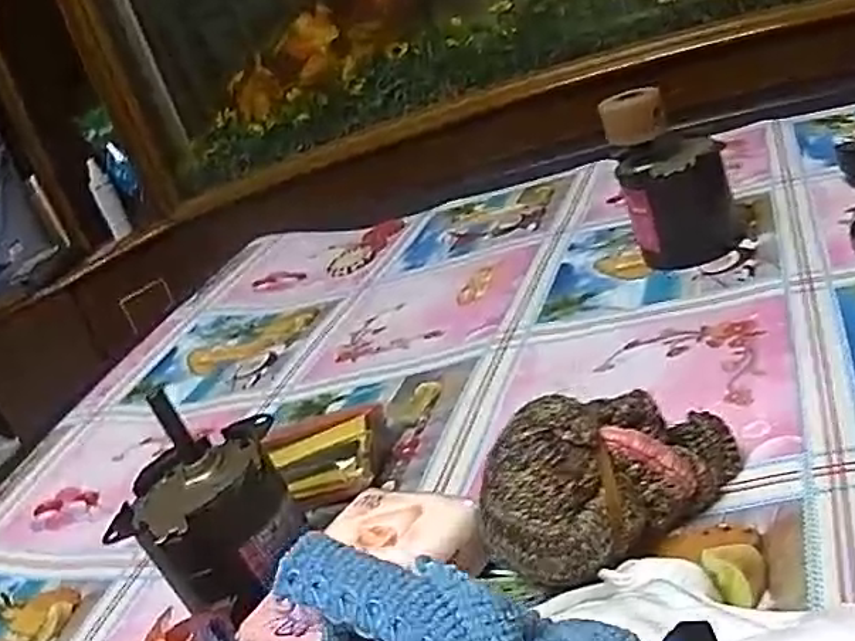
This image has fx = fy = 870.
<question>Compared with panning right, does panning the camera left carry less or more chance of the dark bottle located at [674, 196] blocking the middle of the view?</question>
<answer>Less.</answer>
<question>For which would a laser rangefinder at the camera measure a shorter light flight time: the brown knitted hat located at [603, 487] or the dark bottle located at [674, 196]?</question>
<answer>The brown knitted hat.</answer>
